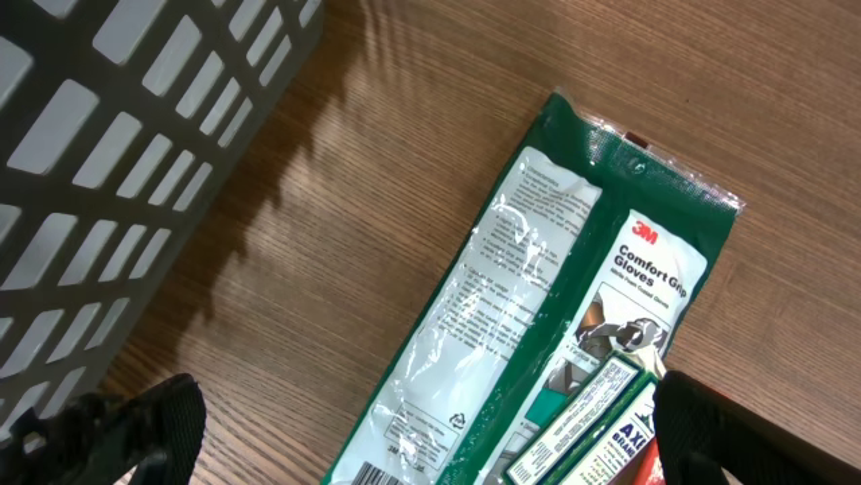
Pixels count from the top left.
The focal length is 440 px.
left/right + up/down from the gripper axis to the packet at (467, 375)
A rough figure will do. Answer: The gripper should go 2 cm right and 9 cm down.
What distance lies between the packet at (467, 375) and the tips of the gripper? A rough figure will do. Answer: Close to 14 cm.
